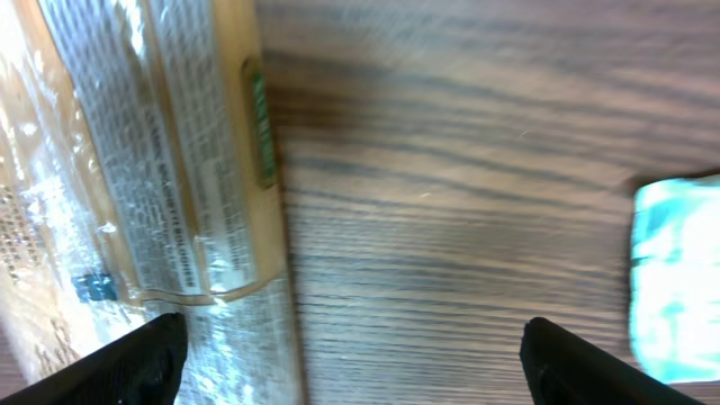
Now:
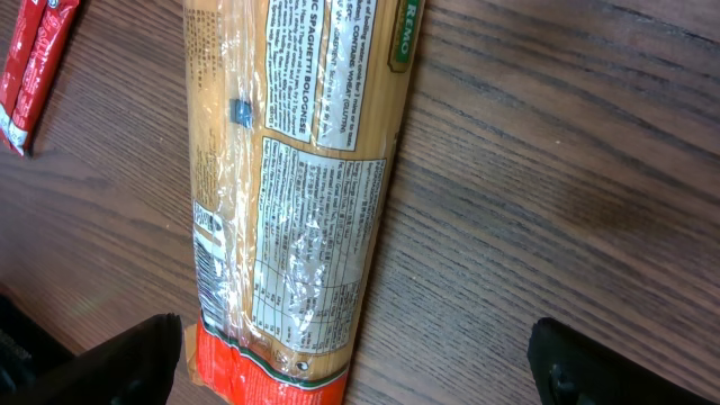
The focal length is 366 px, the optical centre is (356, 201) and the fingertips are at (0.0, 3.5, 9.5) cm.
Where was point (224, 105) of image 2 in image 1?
[63, 287]
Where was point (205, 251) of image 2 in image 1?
out of view
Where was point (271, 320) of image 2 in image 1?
out of view
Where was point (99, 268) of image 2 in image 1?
out of view
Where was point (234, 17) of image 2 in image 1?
[46, 186]
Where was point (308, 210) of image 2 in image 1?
[224, 361]
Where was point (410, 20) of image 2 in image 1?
[265, 135]
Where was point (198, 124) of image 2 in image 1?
[27, 322]
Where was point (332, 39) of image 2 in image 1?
[194, 187]
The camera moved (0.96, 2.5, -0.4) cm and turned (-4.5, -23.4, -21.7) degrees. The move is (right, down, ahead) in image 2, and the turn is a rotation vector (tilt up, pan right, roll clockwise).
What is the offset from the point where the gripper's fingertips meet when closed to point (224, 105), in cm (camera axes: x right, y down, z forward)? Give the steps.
Same point in image 1: (63, 287)
Lens distortion: small
Without the rotation = (63, 287) rotated by (4.5, 23.4, 21.7) degrees = (251, 177)
Disparity in y = 177 - 105 = 72 px
Pixels from centre = 177 - 201 = -24 px
Depth = (focal length · move down - pixels from centre · move ahead) / disparity = (366 · 2.5 - (-24) · (-0.4)) / 72 = (915 - 9.6) / 72 = 905.4 / 72 = 12.6 cm
Right of the camera = (x - centre x) · depth / focal length = (224 - 356) · 12.6 / 366 = -4.5 cm
Down from the camera = (y - centre y) · depth / focal length = (105 - 201) · 12.6 / 366 = -3.3 cm
From the fingertips = (right, down, depth) - fingertips = (-4.5, -3.3, 12.6) - (0.0, 3.5, 9.5) = (-4.5, -6.8, 3.1) cm
Between the fingers? no
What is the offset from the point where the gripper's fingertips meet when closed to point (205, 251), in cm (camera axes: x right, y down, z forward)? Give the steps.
Same point in image 1: out of view, so can't triangulate
Depth by eye ≈ 15.5 cm
Right of the camera = (x - centre x) · depth / focal length = (205 - 356) · 15.5 / 366 = -6.4 cm
Down from the camera = (y - centre y) · depth / focal length = (251 - 201) · 15.5 / 366 = 2.1 cm
From the fingertips = (right, down, depth) - fingertips = (-6.4, 2.1, 15.5) - (0.0, 3.5, 9.5) = (-6.4, -1.4, 6.0) cm
Between the fingers? no
